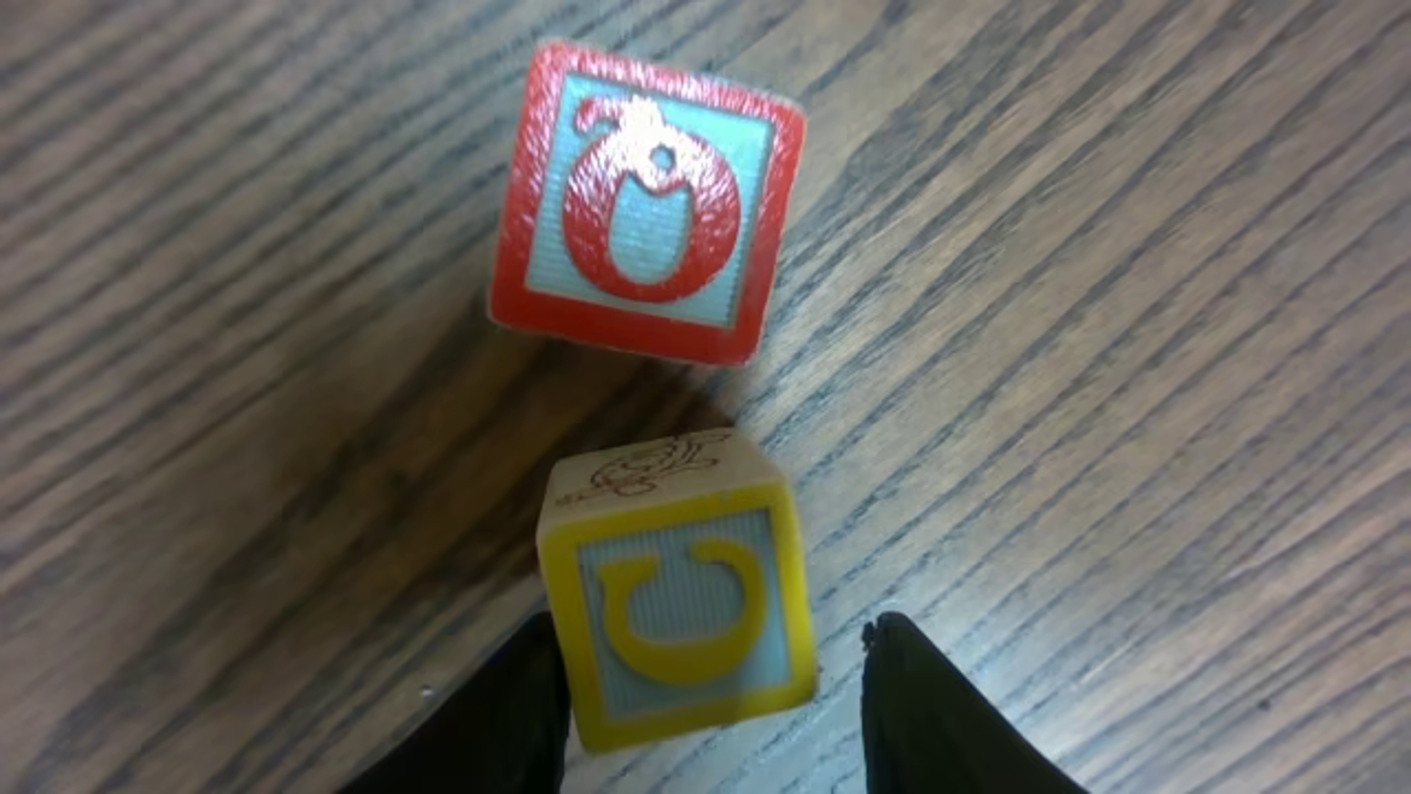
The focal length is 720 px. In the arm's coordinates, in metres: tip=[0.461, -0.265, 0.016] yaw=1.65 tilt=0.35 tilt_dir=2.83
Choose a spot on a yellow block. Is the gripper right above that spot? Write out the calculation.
Yellow block: pixel (677, 607)
Where the gripper would land: (700, 652)
Offset right in the image: about -0.004 m
Offset up in the image: about 0.011 m
Image right, in the arm's axes = (cos(yaw), sin(yaw)) = (cos(1.65), sin(1.65)) = (-0.079, 0.997)
Image up, in the arm's axes = (-sin(yaw), cos(yaw)) = (-0.997, -0.079)
Move = offset right * image right + offset up * image up = -0.004 * (-0.079, 0.997) + 0.011 * (-0.997, -0.079) = (-0.011, -0.005) m
New position = tip + move = (0.461, -0.265) + (-0.011, -0.005) = (0.450, -0.270) m
Length of the move = sqrt((-0.011)^2 + (-0.005)^2) = 0.012 m
Lined up (within 0.02 m)? 0.012 < 0.02, so yes
